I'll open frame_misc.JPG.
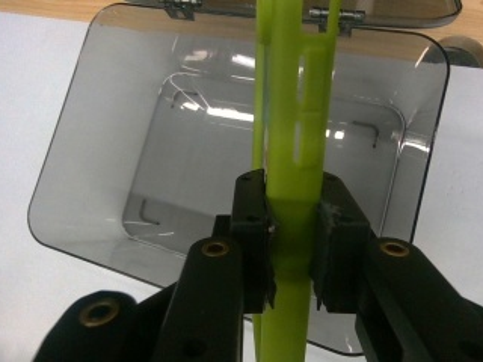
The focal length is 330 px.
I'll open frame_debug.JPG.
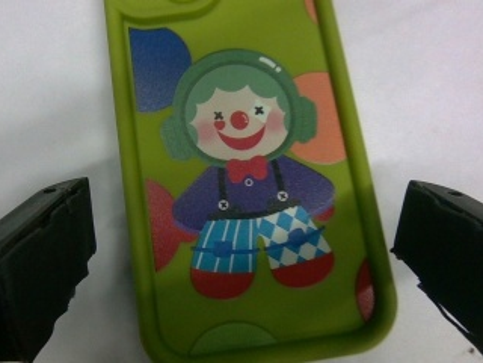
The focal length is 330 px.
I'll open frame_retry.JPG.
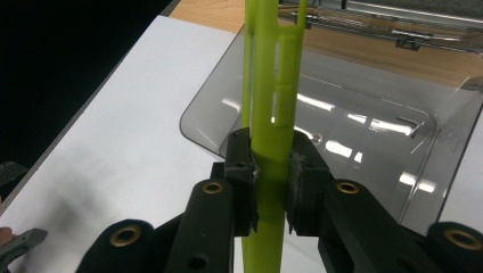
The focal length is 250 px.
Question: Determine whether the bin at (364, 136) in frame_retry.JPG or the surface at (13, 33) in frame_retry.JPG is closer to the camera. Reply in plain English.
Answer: The bin at (364, 136) in frame_retry.JPG and the surface at (13, 33) in frame_retry.JPG differ in depth, and the closer of them is the bin at (364, 136) in frame_retry.JPG.

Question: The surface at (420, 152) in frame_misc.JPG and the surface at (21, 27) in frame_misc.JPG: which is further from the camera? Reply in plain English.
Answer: Out of the surface at (420, 152) in frame_misc.JPG and the surface at (21, 27) in frame_misc.JPG, the one further from the camera is the surface at (21, 27) in frame_misc.JPG.

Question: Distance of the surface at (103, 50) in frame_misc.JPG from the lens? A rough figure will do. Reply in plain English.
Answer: The distance from the camera to the surface at (103, 50) in frame_misc.JPG is 0.24 m.

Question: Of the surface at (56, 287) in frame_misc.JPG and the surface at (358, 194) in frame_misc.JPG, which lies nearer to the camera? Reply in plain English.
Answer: Of the two, the surface at (56, 287) in frame_misc.JPG and the surface at (358, 194) in frame_misc.JPG, the one nearest the camera is the surface at (358, 194) in frame_misc.JPG.

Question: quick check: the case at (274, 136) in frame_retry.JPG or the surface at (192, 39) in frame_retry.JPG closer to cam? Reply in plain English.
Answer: From the camera's viewpoint, the closer of the case at (274, 136) in frame_retry.JPG and the surface at (192, 39) in frame_retry.JPG is the case at (274, 136) in frame_retry.JPG.

